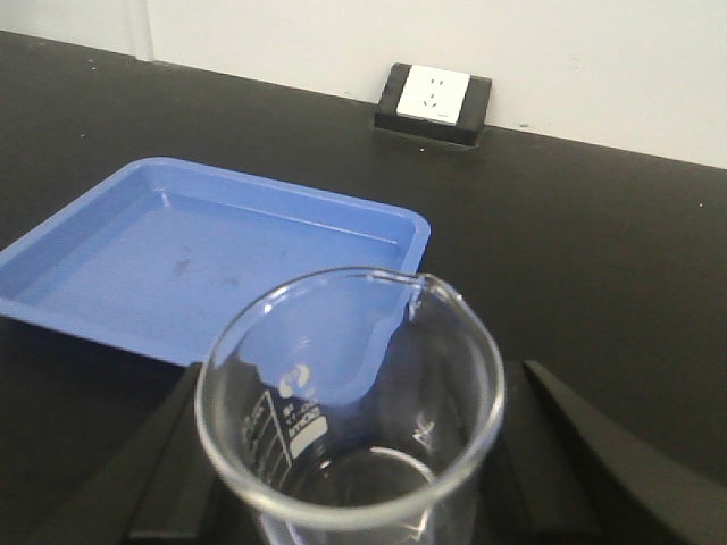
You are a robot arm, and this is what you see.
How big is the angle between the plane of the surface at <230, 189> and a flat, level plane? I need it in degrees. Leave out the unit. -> 70
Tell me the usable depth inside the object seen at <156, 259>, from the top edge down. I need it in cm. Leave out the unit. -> 3
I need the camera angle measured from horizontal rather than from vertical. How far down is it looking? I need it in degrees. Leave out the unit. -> 38
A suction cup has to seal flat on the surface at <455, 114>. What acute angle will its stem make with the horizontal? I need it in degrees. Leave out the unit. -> 58
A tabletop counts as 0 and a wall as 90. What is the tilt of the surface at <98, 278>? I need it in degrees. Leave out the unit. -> 1
